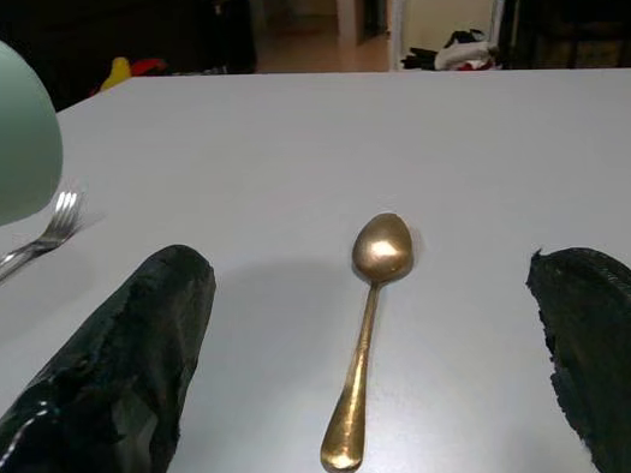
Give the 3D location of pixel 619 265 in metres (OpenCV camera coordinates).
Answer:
(0.051, 0.005, 0.079)

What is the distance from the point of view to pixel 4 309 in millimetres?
324

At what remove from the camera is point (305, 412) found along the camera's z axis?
0.231 m

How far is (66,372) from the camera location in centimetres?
6.4

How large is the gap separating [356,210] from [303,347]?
14.3 cm

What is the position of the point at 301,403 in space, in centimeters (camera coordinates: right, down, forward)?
(-0.7, 8.0, 23.5)

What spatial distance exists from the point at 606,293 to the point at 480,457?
0.151m

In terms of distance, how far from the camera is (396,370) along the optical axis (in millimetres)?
244

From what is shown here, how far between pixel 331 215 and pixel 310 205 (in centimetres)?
2.5

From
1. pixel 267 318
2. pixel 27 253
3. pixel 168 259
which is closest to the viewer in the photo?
pixel 168 259

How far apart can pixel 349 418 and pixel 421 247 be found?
0.459ft

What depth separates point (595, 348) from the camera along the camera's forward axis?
0.078 metres

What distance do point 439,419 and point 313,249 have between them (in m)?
0.154

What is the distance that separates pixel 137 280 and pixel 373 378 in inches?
7.06

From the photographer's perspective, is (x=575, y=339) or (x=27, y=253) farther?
(x=27, y=253)

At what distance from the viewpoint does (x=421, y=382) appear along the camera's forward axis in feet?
0.773

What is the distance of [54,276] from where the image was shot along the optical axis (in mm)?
350

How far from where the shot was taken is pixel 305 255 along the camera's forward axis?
336mm

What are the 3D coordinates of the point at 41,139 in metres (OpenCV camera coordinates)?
(-0.104, -0.037, 0.190)

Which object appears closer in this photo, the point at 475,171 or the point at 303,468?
the point at 303,468

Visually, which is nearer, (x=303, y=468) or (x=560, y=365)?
(x=560, y=365)

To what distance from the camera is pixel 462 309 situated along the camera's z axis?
0.896ft

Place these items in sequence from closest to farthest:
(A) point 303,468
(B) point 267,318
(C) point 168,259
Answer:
(C) point 168,259, (A) point 303,468, (B) point 267,318
